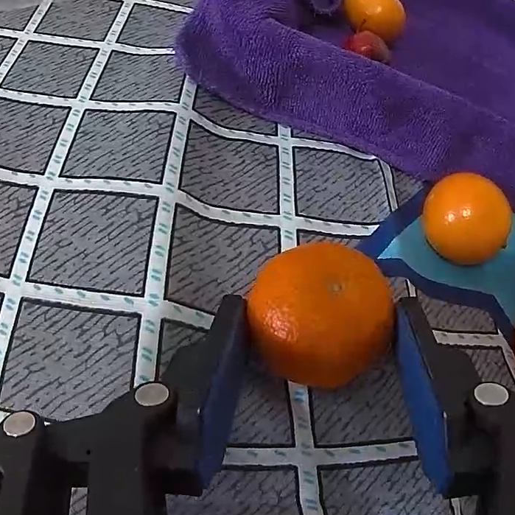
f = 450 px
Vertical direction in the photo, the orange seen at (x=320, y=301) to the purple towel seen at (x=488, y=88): up.
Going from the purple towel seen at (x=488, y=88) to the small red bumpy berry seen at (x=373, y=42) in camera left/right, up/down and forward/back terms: 8 cm to the left, 1 cm up and 5 cm back.
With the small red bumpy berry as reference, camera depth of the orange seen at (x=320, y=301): closer.
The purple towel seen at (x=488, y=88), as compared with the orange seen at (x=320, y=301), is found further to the right in the image.
